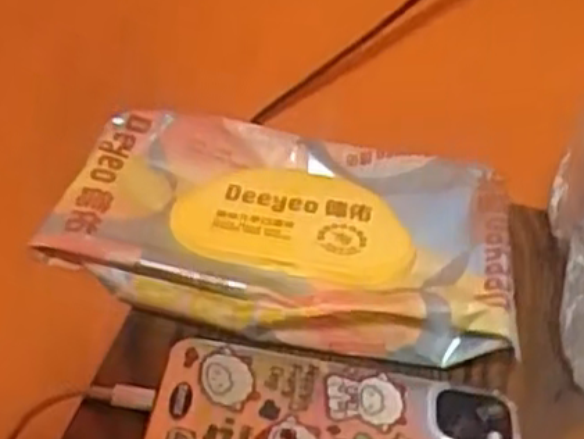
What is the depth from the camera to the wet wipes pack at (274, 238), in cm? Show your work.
Opposite edges: (30, 241), (516, 331)
True size across the view ≈ 24.2 cm
Size in pixels = √((516 - 30)² + (331 - 241)²) = 494 px
Focal length ≈ 930 px
Distance from the camera = focal length × true size / size in pixels = 930 × 24.2 / 494 = 45.6 cm
